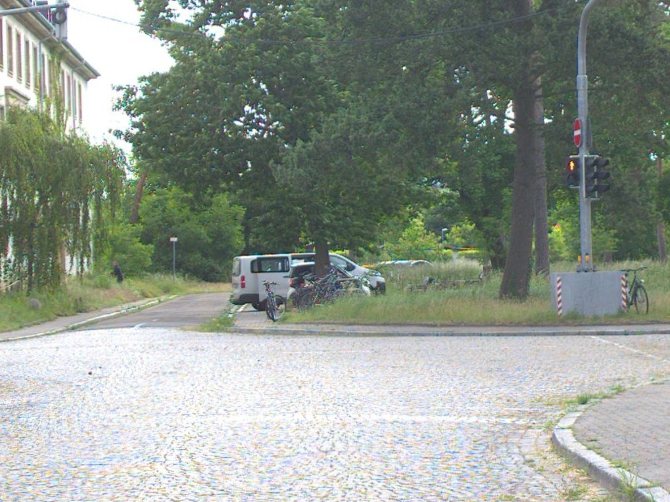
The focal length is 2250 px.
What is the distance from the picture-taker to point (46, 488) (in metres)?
15.5

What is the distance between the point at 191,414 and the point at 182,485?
23.4ft

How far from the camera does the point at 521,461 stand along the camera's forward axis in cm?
1718

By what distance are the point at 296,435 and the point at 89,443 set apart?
1792 millimetres

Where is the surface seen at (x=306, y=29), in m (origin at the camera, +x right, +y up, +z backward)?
(-0.83, 6.30, -64.71)

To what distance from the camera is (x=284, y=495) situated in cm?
1473

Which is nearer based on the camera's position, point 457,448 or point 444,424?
point 457,448

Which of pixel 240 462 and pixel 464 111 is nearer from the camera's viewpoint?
pixel 240 462

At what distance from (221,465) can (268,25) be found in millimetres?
49522

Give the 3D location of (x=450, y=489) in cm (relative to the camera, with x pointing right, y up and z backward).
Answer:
(77, -160, -1514)

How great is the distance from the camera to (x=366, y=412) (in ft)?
72.5

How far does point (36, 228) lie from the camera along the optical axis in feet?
253

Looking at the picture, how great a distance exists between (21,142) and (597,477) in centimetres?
6170

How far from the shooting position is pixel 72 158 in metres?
76.7

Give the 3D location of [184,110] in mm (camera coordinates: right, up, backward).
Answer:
(-4466, 4161, -67082)

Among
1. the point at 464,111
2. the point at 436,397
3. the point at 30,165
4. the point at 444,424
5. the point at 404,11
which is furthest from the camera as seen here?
the point at 30,165

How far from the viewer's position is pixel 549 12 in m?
54.7

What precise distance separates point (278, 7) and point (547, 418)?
44.8m

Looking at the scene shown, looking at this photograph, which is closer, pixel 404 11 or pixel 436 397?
pixel 436 397

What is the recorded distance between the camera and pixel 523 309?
4760 cm

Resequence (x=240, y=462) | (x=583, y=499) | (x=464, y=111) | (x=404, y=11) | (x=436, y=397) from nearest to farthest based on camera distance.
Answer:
(x=583, y=499), (x=240, y=462), (x=436, y=397), (x=464, y=111), (x=404, y=11)

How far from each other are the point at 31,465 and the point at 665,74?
33257 mm

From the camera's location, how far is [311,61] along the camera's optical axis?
209ft
